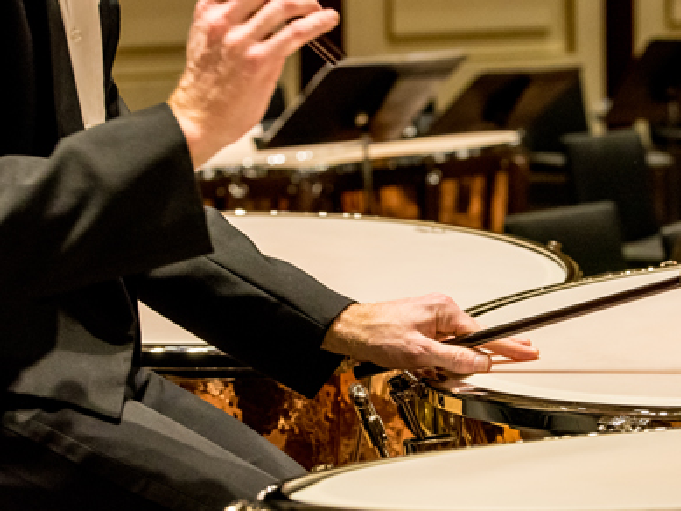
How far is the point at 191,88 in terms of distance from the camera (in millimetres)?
2090

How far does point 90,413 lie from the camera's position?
2316 millimetres

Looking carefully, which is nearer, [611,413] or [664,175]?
[611,413]

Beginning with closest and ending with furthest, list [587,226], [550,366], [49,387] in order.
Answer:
1. [49,387]
2. [550,366]
3. [587,226]

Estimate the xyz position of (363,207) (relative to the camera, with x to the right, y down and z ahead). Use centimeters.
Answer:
(6, -13, 722)

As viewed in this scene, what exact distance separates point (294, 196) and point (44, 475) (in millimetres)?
4676

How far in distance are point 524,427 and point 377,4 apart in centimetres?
991

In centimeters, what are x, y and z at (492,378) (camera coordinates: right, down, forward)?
(15, 12, 262)

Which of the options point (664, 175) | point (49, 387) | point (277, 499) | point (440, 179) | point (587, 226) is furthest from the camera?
point (664, 175)

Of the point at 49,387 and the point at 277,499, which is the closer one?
the point at 277,499

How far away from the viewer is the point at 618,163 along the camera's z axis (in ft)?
26.8

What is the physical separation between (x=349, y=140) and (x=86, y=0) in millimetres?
5226

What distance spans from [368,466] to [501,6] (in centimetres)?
1133

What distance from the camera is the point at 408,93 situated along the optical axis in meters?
7.85

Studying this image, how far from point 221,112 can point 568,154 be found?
6.07 meters

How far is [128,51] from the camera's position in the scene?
11009 mm

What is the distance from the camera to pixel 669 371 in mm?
2624

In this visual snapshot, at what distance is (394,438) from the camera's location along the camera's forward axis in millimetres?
3287

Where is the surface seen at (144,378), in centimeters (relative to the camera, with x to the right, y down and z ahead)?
(-21, 13, 276)

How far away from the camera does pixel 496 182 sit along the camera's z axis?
309 inches

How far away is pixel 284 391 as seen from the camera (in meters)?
3.24

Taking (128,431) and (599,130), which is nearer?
(128,431)

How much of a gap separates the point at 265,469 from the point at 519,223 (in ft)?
10.6
